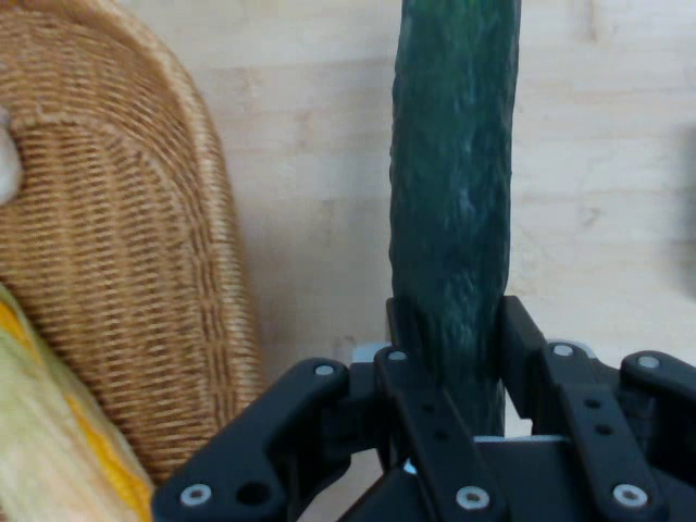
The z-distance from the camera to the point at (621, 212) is 11.8 inches.
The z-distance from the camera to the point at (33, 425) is 11.0 inches.
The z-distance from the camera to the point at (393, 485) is 4.2 inches.
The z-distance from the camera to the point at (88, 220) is 13.4 inches.
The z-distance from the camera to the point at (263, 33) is 13.7 inches.
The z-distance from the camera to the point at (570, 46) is 12.5 inches.
